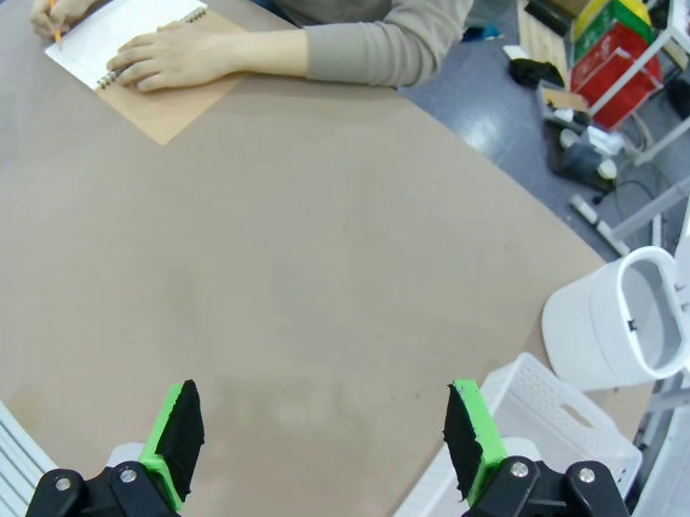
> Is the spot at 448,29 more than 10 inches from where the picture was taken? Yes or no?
yes
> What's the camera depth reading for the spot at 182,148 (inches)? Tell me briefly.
The camera sees the spot at 182,148 at a depth of 18.5 inches.
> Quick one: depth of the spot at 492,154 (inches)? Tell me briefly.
The range from the camera to the spot at 492,154 is 67.5 inches.
